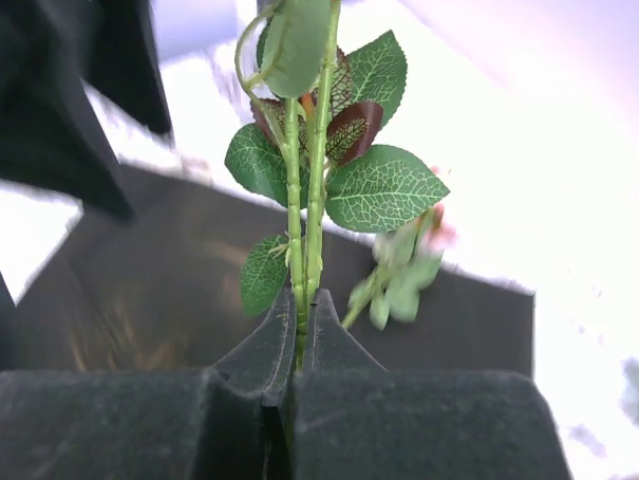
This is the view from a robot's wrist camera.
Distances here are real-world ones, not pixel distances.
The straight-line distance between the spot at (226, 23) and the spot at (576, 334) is 65 centimetres.
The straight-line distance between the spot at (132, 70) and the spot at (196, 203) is 28 centimetres.
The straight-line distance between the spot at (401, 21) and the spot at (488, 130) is 27 centimetres.
